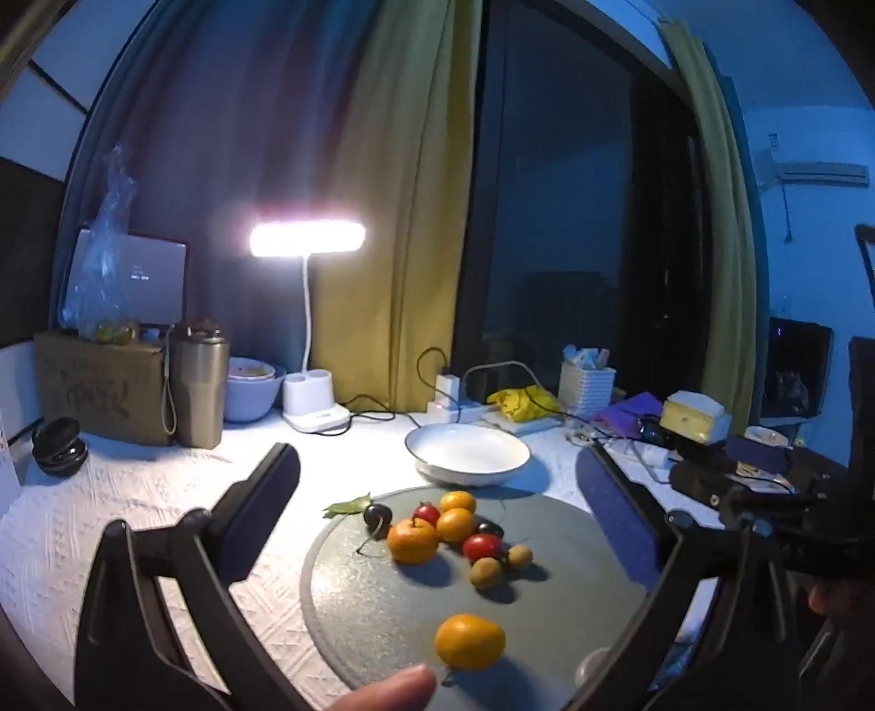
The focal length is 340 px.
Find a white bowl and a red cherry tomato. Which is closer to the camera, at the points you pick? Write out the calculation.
White bowl: pixel (466, 455), depth ≈ 47.5 cm
Red cherry tomato: pixel (478, 546), depth ≈ 24.8 cm
Compare the depths: 24.8 < 47.5
Closer to the camera: red cherry tomato
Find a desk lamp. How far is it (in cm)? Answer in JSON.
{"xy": [311, 408], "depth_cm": 53.0}
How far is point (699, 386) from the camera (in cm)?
86.2
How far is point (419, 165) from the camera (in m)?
0.533
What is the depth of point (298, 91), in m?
0.448
